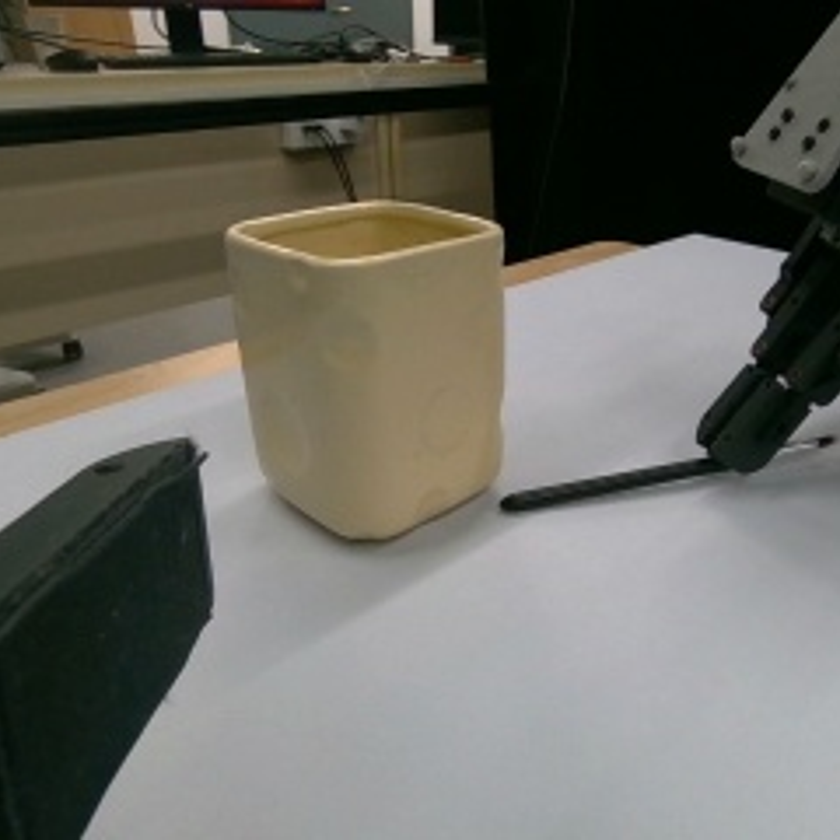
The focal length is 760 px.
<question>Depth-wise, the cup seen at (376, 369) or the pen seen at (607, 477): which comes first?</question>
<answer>The cup</answer>
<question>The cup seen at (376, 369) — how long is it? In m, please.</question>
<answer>0.138 meters</answer>
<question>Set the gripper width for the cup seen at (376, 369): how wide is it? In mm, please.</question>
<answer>97 millimeters</answer>
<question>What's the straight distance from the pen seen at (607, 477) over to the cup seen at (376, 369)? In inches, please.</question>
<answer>4.7 inches</answer>
